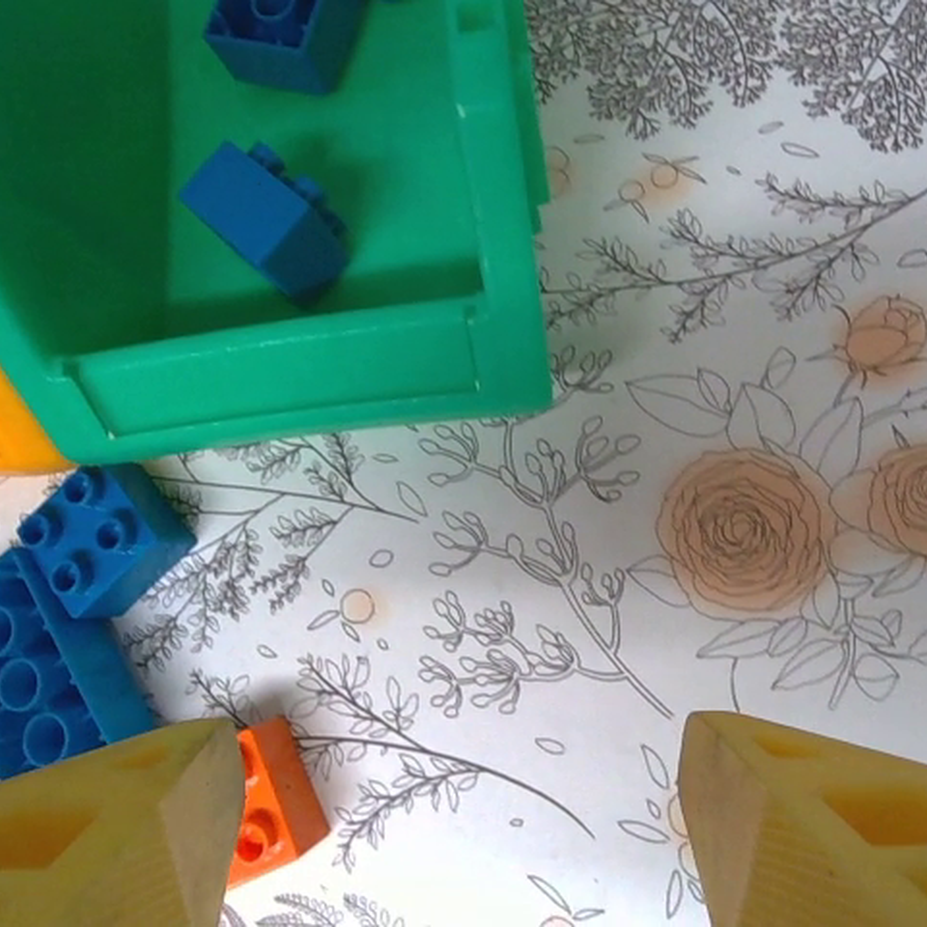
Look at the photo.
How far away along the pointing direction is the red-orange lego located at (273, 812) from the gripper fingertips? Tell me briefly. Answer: I'd say 5.3 cm.
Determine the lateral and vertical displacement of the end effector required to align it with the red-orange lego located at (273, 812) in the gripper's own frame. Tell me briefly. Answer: 4.2 cm to the left and 7.4 cm down.
